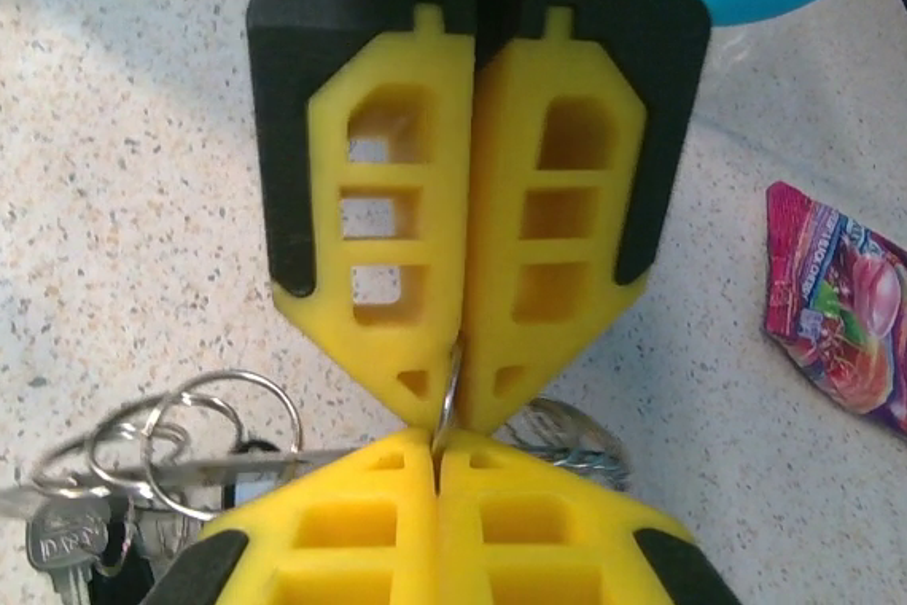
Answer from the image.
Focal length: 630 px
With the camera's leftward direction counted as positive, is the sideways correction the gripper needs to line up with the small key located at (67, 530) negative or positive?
positive
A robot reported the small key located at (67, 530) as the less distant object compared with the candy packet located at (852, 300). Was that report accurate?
yes
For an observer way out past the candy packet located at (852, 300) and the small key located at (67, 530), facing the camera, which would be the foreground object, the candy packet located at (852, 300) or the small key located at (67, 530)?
the candy packet
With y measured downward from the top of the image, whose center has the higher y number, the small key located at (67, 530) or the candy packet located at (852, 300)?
the small key
